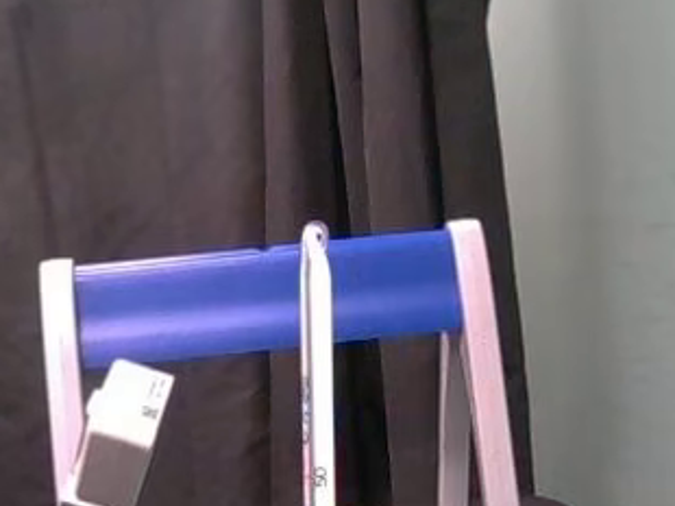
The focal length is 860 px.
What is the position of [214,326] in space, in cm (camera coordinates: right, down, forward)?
(-8.2, 4.8, 56.3)

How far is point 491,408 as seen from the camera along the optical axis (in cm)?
57.7

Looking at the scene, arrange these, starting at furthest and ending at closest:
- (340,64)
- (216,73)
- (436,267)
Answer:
(216,73)
(340,64)
(436,267)

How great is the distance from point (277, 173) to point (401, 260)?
544 mm

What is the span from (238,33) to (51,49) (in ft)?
0.921

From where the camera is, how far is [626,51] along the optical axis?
3.574ft

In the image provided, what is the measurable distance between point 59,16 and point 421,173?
619mm

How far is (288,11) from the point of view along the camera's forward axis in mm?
1091

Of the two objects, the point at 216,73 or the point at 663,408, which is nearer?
the point at 663,408

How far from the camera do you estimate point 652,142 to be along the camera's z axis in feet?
3.465

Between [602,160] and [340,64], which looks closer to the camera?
[340,64]

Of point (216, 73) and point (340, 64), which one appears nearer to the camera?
point (340, 64)

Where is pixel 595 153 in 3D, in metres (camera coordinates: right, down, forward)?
(0.339, -0.130, 1.175)

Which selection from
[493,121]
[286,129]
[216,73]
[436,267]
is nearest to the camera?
[436,267]

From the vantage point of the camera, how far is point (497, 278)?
3.116ft

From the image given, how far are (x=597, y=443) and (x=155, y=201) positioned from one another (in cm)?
72.7

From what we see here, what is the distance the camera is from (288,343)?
57.0cm

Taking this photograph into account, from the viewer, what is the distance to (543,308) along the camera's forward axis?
136.1 centimetres

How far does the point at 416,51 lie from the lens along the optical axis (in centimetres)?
92.0

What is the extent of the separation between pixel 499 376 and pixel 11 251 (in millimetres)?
892

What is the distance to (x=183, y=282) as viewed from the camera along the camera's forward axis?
56.6cm

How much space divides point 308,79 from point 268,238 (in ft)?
0.683

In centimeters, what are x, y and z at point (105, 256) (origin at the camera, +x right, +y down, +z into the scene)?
(-34.3, 0.5, 124.5)
